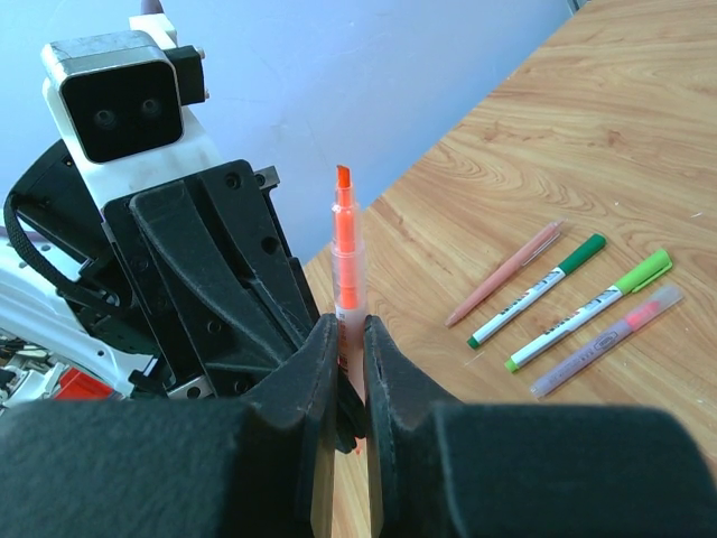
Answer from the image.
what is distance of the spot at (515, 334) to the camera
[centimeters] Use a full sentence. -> The spot at (515, 334) appears at a camera distance of 36.1 centimeters.
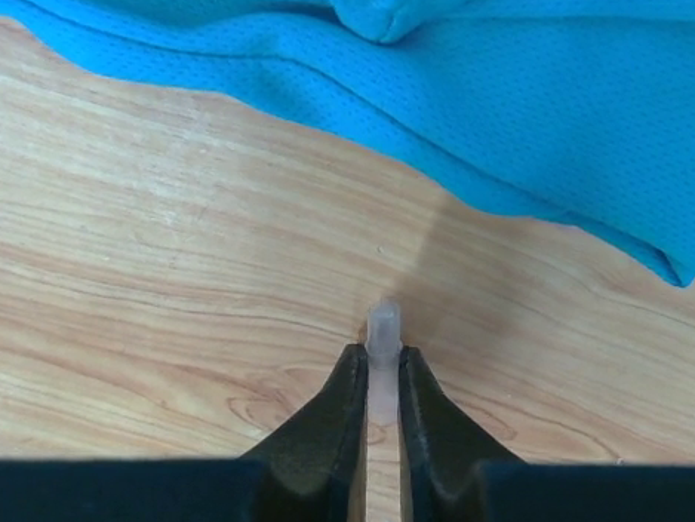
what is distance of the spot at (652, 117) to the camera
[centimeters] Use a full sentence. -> The spot at (652, 117) appears at a camera distance of 8.6 centimeters.
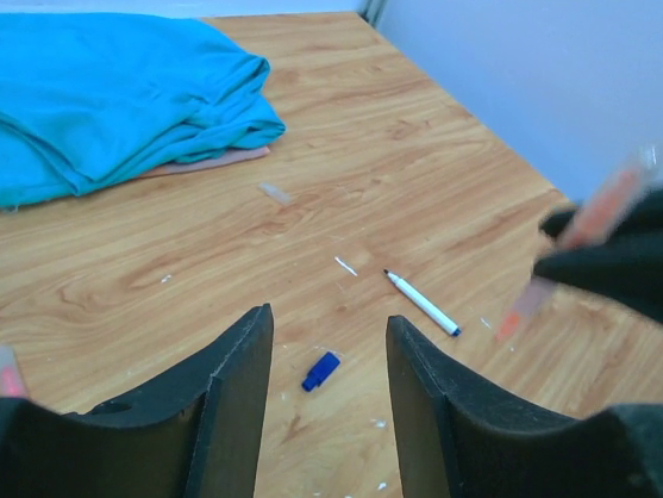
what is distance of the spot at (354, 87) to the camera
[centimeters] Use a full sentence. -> The spot at (354, 87) appears at a camera distance of 63.4 centimeters.
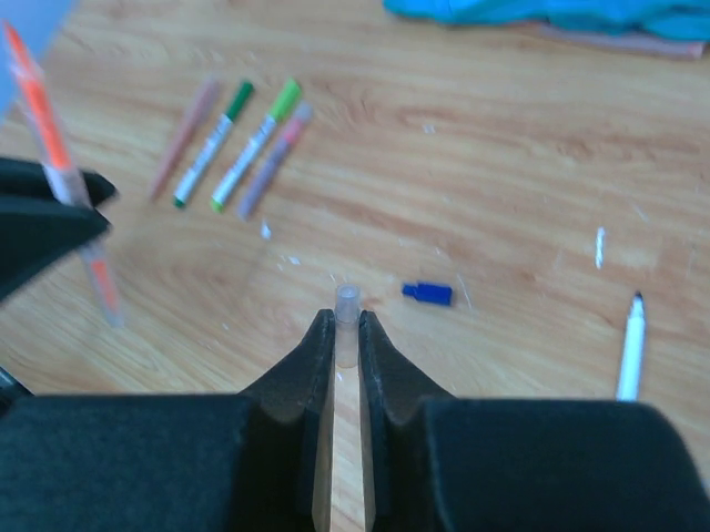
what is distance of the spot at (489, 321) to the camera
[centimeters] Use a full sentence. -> The spot at (489, 321) appears at a camera distance of 28.6 centimeters.
